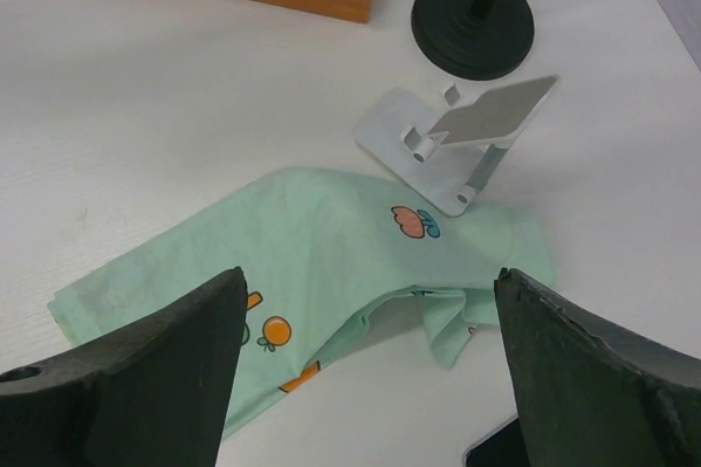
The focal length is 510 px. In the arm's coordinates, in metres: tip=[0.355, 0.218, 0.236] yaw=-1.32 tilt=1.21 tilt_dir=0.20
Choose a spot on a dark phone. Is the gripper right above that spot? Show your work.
Dark phone: at (497, 466)
Where the gripper would land: (329, 338)
Error right in the picture ≈ 0.120 m
Error up in the picture ≈ -0.081 m
Picture right, in the arm's axes = (cos(yaw), sin(yaw)) = (cos(-1.32), sin(-1.32)) = (0.248, -0.969)
Picture up, in the arm's axes = (-sin(yaw), cos(yaw)) = (0.969, 0.248)
Move = error right × picture right + error up × picture up = 0.120 × (0.248, -0.969) + (-0.081) × (0.969, 0.248) = (-0.049, -0.136) m
Target = tip + move = (0.355, 0.218) + (-0.049, -0.136) = (0.306, 0.082) m
Distance to move = √((-0.049)² + (-0.136)²) = 0.145 m
Lined up (within 0.02 m)? 0.145 ≥ 0.02, so no
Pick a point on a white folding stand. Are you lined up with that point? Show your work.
White folding stand: at (425, 141)
Where the gripper would land: (329, 338)
Error right in the picture ≈ 0.062 m
Error up in the picture ≈ 0.138 m
Picture right, in the arm's axes = (cos(yaw), sin(yaw)) = (cos(-1.32), sin(-1.32)) = (0.248, -0.969)
Picture up, in the arm's axes = (-sin(yaw), cos(yaw)) = (0.969, 0.248)
Move = error right × picture right + error up × picture up = 0.062 × (0.248, -0.969) + 0.138 × (0.969, 0.248) = (0.149, -0.026) m
Target = tip + move = (0.355, 0.218) + (0.149, -0.026) = (0.504, 0.192) m
Distance to move = √(0.149² + (-0.026)²) = 0.151 m
Lined up (within 0.02 m)? 0.151 ≥ 0.02, so no
